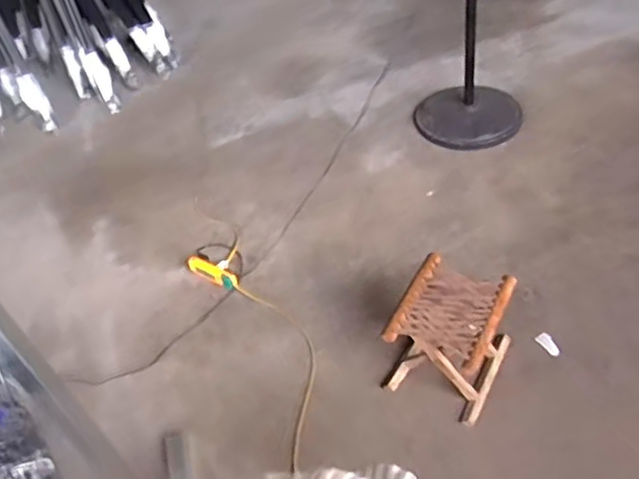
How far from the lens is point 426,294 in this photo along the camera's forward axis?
1.594 meters

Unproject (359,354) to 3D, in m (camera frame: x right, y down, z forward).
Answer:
(0.119, 0.339, 1.851)

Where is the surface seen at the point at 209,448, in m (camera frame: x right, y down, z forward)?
(-0.282, 0.534, 1.612)

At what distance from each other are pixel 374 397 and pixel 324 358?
0.223m

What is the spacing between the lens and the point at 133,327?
194.6 centimetres

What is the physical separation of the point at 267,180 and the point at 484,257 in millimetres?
975

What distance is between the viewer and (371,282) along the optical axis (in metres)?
2.071

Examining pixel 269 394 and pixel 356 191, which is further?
pixel 356 191

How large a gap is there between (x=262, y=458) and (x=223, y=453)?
0.335 ft

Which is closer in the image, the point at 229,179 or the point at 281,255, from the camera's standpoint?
the point at 281,255

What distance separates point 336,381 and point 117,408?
62.6cm

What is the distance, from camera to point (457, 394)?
1644 millimetres

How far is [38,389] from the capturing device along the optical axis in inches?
36.87

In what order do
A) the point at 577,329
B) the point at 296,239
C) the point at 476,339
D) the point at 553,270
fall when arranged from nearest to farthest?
the point at 476,339 → the point at 577,329 → the point at 553,270 → the point at 296,239

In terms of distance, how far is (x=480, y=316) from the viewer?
5.064 feet

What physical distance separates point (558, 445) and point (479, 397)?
214 mm

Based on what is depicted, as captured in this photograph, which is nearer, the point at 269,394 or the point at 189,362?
the point at 269,394

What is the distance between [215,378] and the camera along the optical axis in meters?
1.740

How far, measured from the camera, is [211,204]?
2.372 m

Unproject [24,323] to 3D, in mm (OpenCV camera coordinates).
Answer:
(-982, 278, 2098)

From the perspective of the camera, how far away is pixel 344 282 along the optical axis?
2.074 metres

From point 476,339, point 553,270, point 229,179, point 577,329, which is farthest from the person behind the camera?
point 229,179

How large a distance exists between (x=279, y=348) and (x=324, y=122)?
115.5cm
